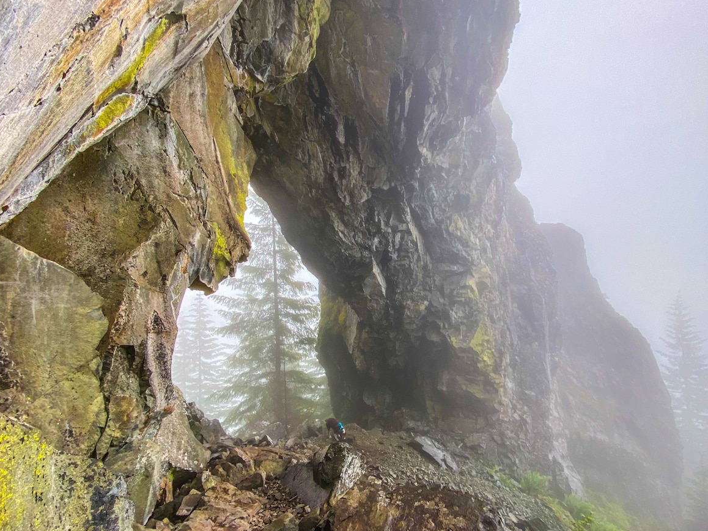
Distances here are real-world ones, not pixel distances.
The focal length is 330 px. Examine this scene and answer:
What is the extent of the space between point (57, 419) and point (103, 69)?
347cm

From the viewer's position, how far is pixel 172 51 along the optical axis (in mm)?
3994

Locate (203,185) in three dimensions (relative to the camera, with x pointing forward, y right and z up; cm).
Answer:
(628, -277, 147)

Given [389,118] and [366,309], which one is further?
[366,309]

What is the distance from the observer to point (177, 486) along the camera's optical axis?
575 centimetres

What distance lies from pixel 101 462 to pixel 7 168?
3424 millimetres

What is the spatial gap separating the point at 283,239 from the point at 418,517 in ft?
51.7

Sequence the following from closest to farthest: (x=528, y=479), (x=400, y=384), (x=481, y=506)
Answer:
(x=481, y=506) → (x=528, y=479) → (x=400, y=384)

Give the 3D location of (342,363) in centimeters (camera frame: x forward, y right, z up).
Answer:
(1613, -56, -493)

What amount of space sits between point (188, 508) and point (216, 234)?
15.8ft

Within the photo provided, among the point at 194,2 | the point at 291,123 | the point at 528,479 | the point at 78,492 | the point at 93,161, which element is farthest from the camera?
the point at 528,479

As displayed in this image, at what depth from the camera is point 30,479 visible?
2.54 meters

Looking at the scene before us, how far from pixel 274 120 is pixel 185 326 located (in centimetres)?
3875

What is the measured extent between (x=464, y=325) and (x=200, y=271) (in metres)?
11.6

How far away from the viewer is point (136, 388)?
4450mm

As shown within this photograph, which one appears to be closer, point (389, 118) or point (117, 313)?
point (117, 313)

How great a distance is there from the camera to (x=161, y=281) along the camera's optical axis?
5047 mm

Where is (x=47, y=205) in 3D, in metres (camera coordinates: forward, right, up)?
(3.98, -3.56, 0.69)

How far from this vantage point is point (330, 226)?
1199cm

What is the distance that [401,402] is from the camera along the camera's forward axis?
15.1 meters

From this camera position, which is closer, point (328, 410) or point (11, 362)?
point (11, 362)

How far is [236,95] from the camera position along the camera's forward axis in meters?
7.76

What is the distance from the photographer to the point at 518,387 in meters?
15.9
